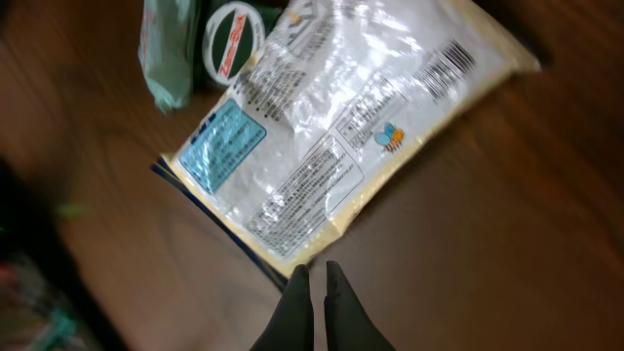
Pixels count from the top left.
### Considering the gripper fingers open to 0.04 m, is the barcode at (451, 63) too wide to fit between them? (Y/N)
N

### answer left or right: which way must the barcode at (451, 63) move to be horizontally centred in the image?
left

